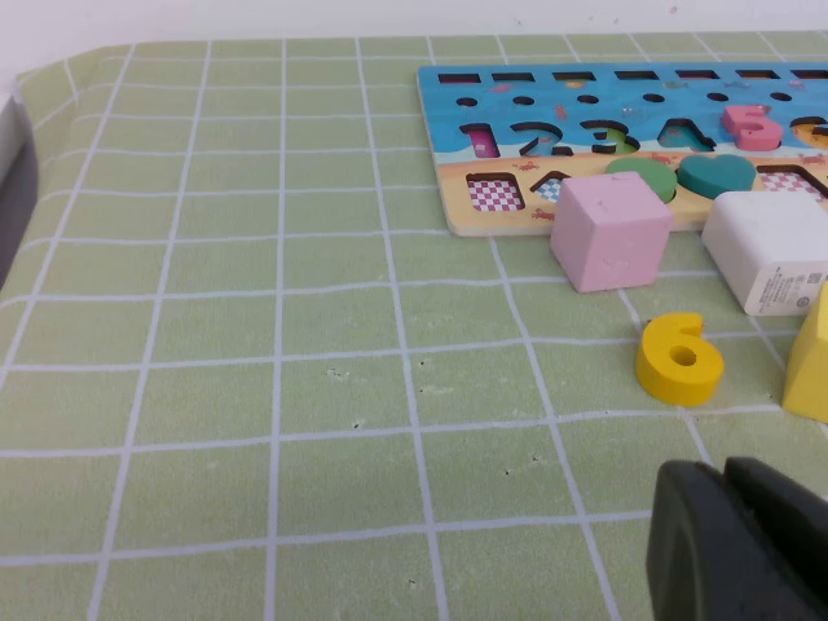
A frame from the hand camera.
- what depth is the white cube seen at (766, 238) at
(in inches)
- About 12.6 in
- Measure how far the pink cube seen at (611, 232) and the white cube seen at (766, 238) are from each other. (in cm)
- About 6.4 cm
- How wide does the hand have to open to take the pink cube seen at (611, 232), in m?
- About 0.051 m
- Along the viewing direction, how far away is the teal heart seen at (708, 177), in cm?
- About 38.2 cm
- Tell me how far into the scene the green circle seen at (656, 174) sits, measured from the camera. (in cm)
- About 38.7 cm
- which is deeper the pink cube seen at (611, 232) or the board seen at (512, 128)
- The board
